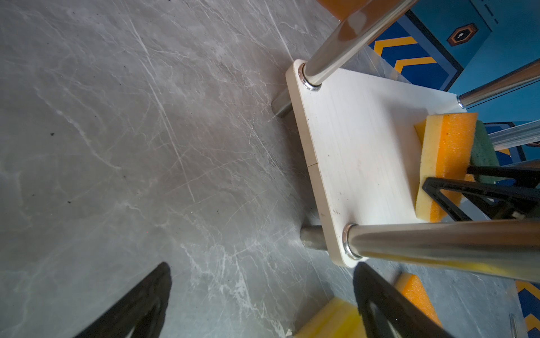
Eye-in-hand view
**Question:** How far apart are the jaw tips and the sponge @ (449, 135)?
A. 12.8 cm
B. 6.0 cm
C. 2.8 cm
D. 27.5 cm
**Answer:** D

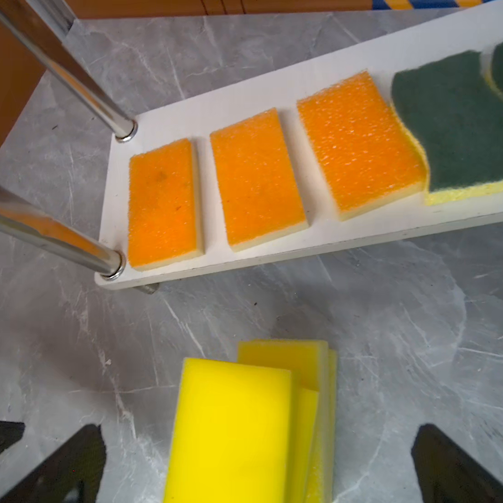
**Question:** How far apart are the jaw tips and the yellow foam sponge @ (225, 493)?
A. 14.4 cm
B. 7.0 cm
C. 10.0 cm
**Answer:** C

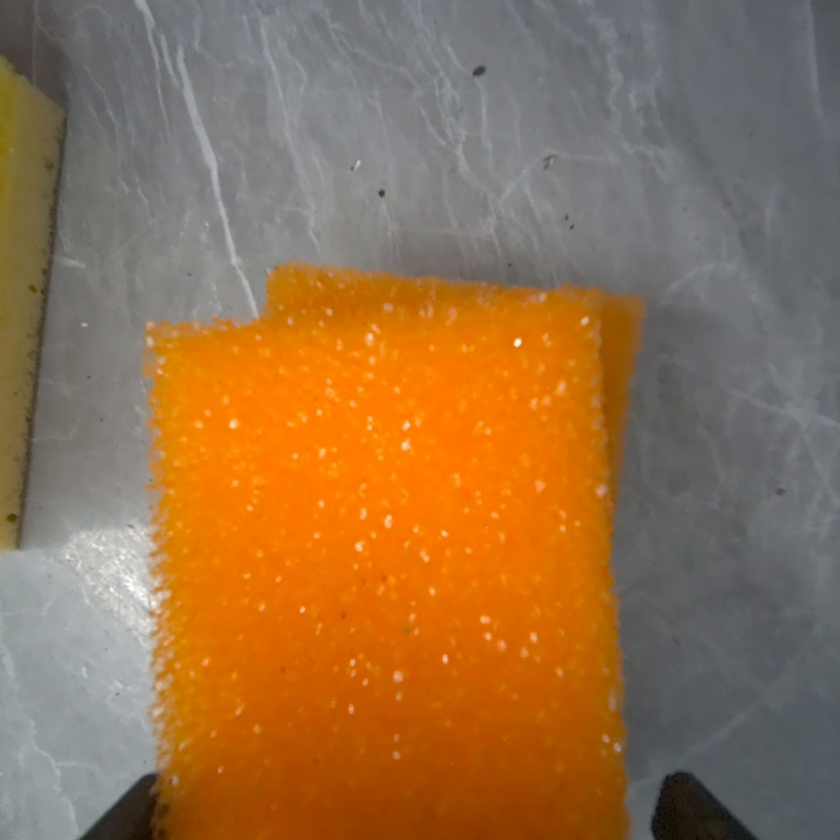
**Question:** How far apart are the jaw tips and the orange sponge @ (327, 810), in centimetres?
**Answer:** 2.0 cm

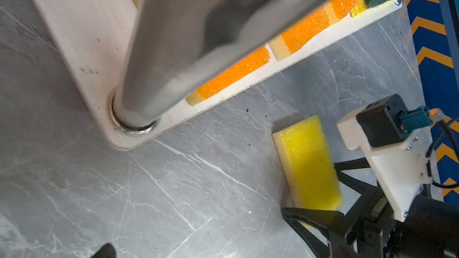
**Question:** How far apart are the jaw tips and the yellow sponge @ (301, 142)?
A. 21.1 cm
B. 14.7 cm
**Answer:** A

